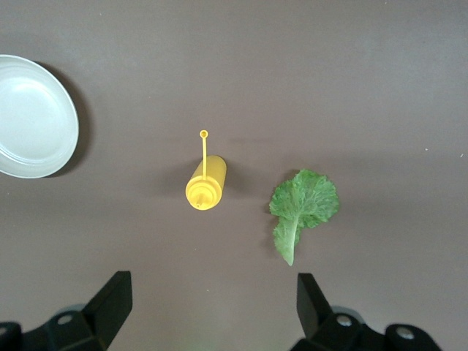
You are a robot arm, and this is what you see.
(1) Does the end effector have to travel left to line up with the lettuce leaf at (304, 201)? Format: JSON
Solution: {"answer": false}
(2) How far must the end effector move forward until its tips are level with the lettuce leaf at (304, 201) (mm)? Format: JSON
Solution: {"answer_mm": 334}
